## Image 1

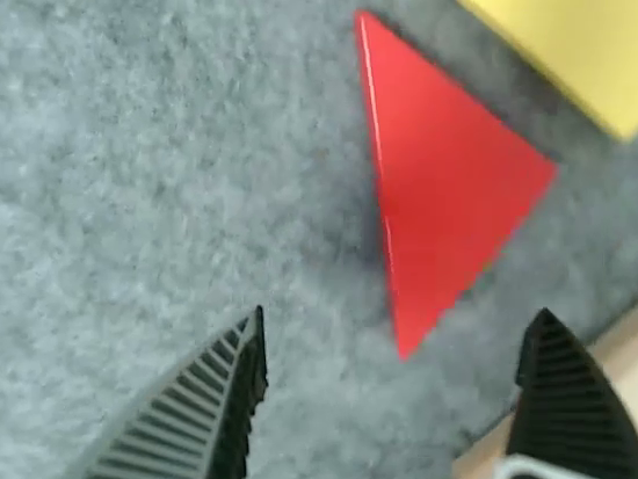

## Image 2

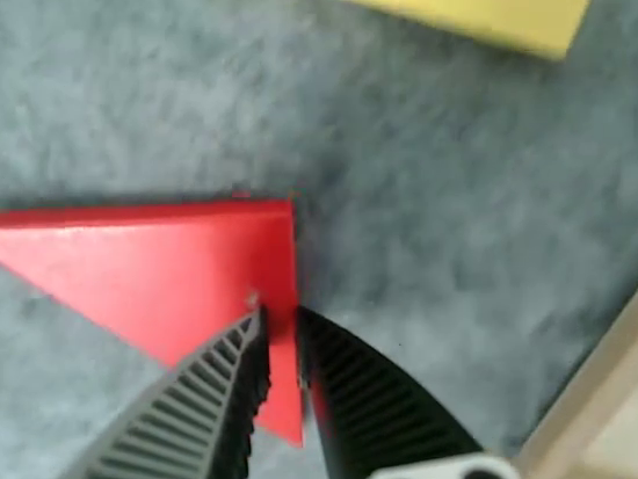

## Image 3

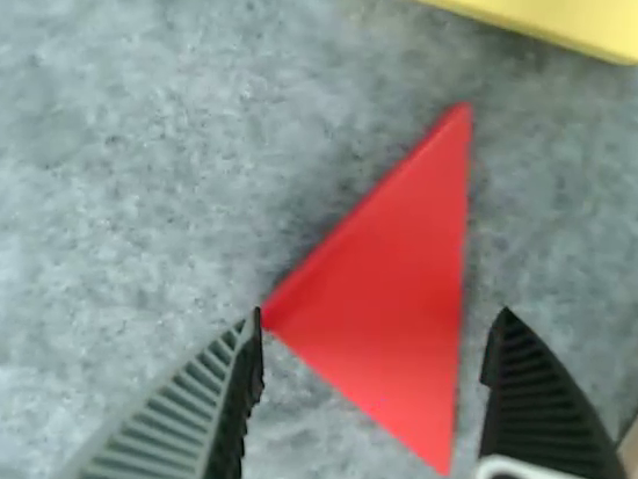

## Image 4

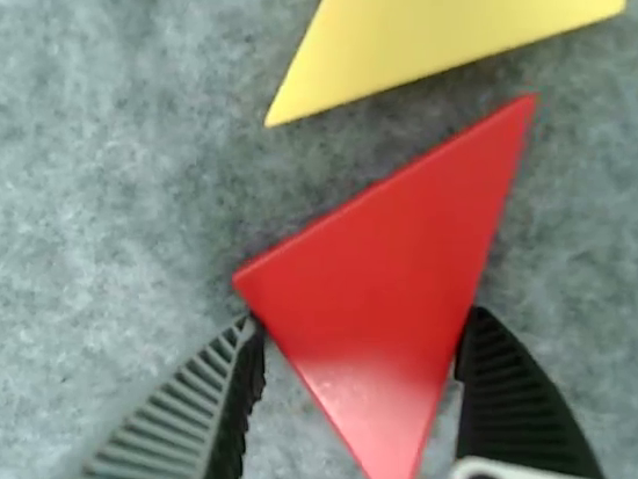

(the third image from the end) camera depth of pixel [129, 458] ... 80 mm.
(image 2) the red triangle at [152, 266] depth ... 117 mm.
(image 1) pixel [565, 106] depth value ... 149 mm.
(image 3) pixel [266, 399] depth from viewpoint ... 145 mm.
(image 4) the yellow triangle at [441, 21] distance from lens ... 109 mm.
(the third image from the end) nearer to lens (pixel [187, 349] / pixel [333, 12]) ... Pixel [333, 12].
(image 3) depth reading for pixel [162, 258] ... 135 mm.
